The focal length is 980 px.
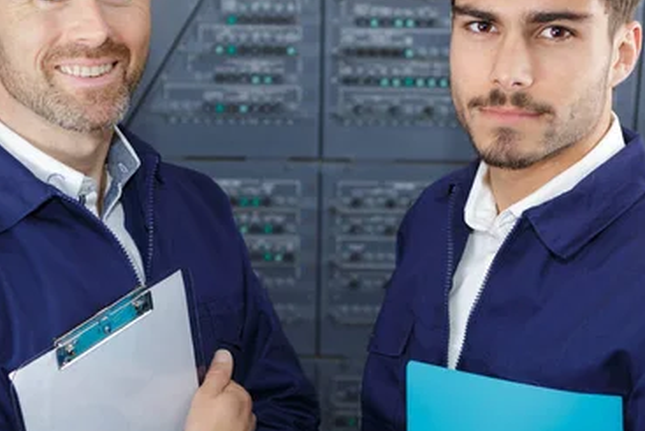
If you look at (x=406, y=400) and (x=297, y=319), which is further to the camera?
(x=297, y=319)

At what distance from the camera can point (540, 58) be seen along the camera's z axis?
1299 mm

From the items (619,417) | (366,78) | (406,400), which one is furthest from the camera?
(366,78)

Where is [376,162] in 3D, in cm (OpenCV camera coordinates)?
(13, -13, 234)

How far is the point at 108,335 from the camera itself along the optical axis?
1.23 metres

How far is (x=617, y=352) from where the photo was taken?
1.19m

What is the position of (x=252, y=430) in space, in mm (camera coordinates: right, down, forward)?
(-96, 292, 1348)

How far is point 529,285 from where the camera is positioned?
128cm

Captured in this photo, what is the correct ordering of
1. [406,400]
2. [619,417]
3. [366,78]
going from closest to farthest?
[619,417] → [406,400] → [366,78]

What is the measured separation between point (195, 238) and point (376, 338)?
1.05ft

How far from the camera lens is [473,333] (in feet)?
4.35

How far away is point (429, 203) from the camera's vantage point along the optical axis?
156cm

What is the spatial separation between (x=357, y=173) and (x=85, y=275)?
1.14m

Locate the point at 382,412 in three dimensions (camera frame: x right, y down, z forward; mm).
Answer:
(90, 297, 1492)

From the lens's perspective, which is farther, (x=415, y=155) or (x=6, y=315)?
(x=415, y=155)

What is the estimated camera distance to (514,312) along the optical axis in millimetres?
1291

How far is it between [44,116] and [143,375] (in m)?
0.37

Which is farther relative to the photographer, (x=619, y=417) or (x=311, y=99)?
(x=311, y=99)

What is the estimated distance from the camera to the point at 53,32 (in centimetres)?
132

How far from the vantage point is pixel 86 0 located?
52.0 inches

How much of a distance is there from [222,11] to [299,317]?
0.76 metres

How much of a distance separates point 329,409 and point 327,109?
2.45 feet

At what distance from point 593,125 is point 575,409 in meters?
0.38
